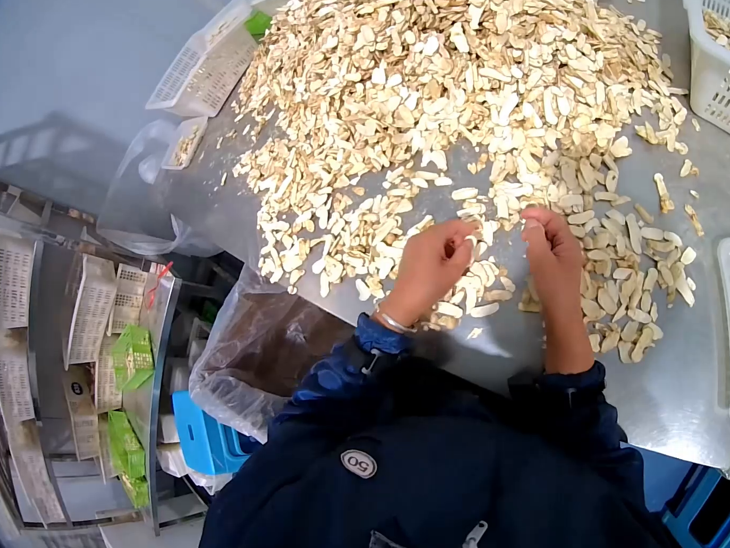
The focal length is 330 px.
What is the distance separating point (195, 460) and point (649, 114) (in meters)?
1.853

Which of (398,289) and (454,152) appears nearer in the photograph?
(398,289)

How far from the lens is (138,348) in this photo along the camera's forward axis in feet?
3.684

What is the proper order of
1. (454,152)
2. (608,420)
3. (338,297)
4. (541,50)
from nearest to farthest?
(608,420)
(541,50)
(454,152)
(338,297)

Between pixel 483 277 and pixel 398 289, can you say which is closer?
pixel 398 289

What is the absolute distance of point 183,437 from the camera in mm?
1200

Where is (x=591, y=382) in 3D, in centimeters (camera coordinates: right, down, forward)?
(24.5, 12.4, 28.0)

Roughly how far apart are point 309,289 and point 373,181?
8.79 inches

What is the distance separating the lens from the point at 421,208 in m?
0.501

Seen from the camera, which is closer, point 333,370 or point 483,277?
point 333,370

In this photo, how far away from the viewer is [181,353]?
1756 millimetres

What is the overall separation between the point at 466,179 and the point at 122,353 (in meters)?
1.722

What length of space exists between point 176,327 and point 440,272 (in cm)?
193.5

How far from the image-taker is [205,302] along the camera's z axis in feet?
6.727

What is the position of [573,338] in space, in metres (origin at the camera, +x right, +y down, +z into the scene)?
(0.219, 0.072, 0.291)

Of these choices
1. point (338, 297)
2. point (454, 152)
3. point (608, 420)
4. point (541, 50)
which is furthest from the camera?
point (338, 297)

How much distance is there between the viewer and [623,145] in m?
0.346

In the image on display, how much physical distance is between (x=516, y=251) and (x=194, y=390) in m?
0.807

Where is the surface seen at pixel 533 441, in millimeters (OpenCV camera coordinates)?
(153, 161, 247)

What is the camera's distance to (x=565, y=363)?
29.6 centimetres

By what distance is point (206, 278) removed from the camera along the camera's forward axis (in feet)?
7.484

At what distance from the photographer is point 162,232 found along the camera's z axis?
57.69 inches

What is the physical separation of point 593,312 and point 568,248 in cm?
11.5
